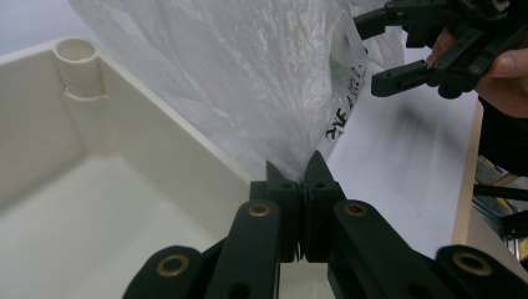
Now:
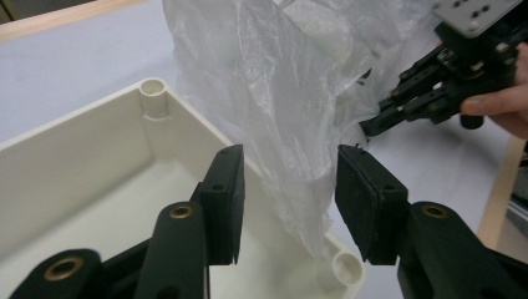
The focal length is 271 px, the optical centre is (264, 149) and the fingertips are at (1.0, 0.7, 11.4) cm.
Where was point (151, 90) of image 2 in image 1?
[73, 55]
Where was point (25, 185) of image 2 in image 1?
out of view
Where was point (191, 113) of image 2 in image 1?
[137, 91]
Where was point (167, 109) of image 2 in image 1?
[101, 84]
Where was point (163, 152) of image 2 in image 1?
[98, 144]
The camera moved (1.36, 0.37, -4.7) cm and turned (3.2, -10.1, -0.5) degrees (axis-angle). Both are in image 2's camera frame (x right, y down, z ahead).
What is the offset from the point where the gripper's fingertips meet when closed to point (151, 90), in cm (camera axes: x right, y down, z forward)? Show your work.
Match in image 1: (73, 55)
Lens distortion: small
Corrected for the turn = (73, 55) rotated by (-3.2, 10.1, 0.5) degrees = (140, 79)
Disparity in x = 140 - 151 = -11 px
Pixels from centre = 140 - 264 = -124 px
Depth = (focal length × move right - pixels from centre × move ahead) / disparity = (271 × 1.36 - (-124) × (-4.7)) / (-11) = (368.56 - 582.8) / (-11) = -214.24 / (-11) = 19.5 cm
Right of the camera = (x - centre x) × depth / focal length = (151 - 264) × 19.5 / 271 = -8.1 cm
Down from the camera = (y - centre y) × depth / focal length = (90 - 149) × 19.5 / 271 = -4.2 cm
Offset = (right, down, depth) - fingertips = (-8.1, -4.2, 19.5) - (1.0, 0.7, 11.4) = (-9.1, -4.9, 8.1) cm
Between the fingers? no
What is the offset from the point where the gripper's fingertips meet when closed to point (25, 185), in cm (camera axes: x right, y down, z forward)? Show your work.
Match in image 1: out of view, so can't triangulate
Depth ≈ 16.9 cm
Right of the camera = (x - centre x) × depth / focal length = (25 - 264) × 16.9 / 271 = -14.9 cm
Down from the camera = (y - centre y) × depth / focal length = (185 - 149) × 16.9 / 271 = 2.2 cm
Offset = (right, down, depth) - fingertips = (-14.9, 2.2, 16.9) - (1.0, 0.7, 11.4) = (-15.9, 1.5, 5.5) cm
Between the fingers? no
